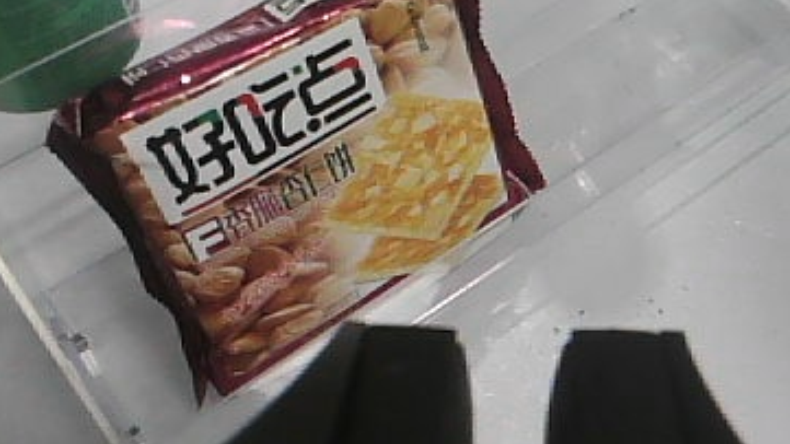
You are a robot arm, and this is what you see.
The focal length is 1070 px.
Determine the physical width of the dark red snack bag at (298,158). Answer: about 13.3 centimeters
